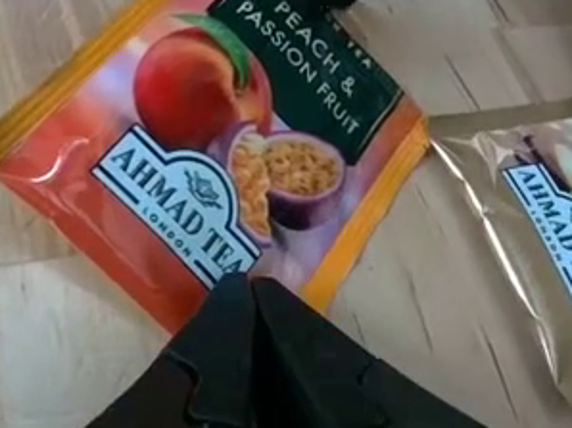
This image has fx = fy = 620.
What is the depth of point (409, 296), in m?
0.128
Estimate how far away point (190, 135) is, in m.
0.115
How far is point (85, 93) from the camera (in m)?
0.112
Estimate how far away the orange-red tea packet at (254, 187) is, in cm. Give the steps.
Actual span ≈ 6.4 cm
Edges: (108, 28), (339, 280)
Span in the image = √((339 - 108)² + (280 - 28)²) = 342 px
Distance = focal length · actual span / span in the image = 620 · 6.4 / 342 = 11.6 cm
